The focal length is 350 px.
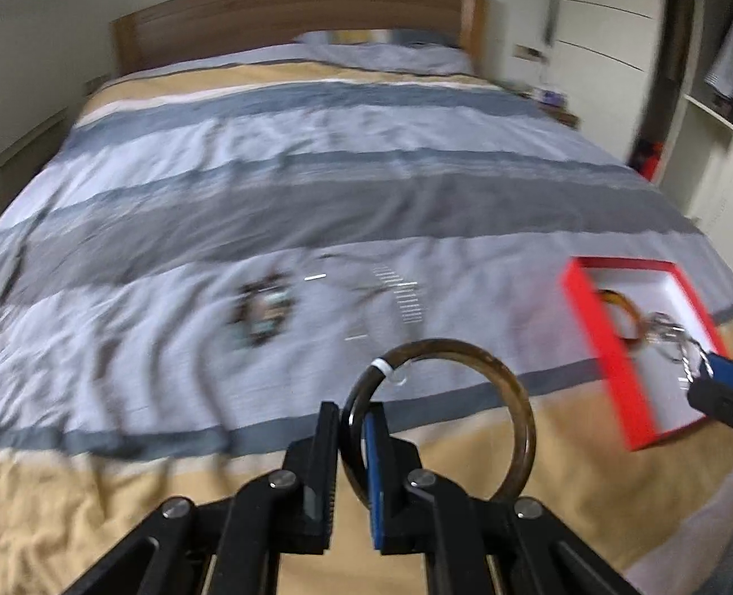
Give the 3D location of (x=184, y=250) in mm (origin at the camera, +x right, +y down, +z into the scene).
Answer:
(-205, -56, 353)

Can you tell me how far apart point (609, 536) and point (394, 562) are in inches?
6.54

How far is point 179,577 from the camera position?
0.040 m

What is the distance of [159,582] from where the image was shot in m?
0.035

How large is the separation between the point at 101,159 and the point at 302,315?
0.746 m

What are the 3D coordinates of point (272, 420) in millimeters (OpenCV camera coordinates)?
(-66, 86, 228)

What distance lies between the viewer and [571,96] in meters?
1.460

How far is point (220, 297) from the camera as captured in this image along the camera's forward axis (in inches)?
11.97

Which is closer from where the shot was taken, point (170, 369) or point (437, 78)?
point (170, 369)

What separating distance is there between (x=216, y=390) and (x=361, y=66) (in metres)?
1.392

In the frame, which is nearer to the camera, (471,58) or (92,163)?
(92,163)

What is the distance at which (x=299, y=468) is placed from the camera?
0.081 meters

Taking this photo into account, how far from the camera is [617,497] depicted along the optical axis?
182 mm

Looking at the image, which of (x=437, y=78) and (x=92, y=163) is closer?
(x=92, y=163)

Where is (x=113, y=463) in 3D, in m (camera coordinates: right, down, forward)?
(-0.188, 0.120, 0.185)

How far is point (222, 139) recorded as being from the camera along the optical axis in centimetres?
60.2

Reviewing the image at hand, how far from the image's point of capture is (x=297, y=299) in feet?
1.010

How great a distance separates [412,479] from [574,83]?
2.157m

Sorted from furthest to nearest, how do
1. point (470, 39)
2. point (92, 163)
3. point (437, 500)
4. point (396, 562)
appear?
1. point (470, 39)
2. point (92, 163)
3. point (396, 562)
4. point (437, 500)

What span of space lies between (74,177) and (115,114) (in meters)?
0.502

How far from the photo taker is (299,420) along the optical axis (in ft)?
0.749

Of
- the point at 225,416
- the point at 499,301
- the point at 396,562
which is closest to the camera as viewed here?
the point at 396,562

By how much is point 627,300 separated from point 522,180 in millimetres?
279
